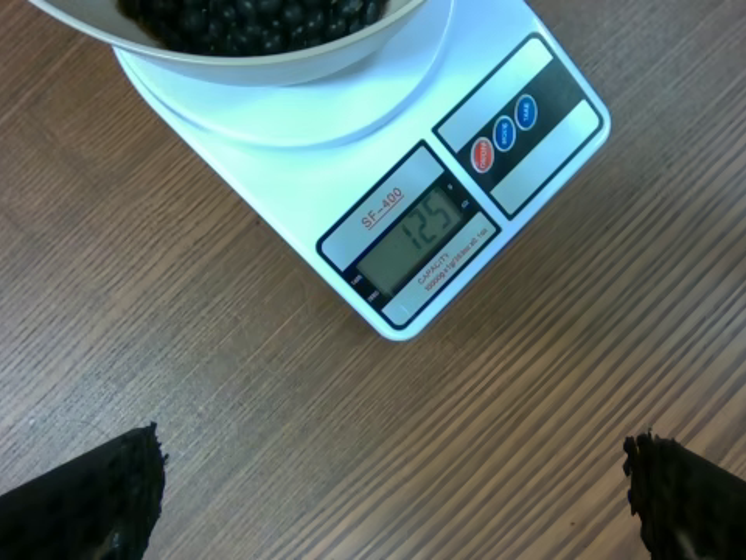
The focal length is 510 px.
Query: how much to move the arm left or right and up or down so it lines up with the scale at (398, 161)
Result: Left 4 millimeters; up 22 millimeters
Query: Which one's closer to the fingers, the bowl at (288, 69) or the display at (412, 240)?
Result: The bowl
Query: gripper pushed 250 millimeters where it points... still short of the scale? Return a boolean.
Result: False
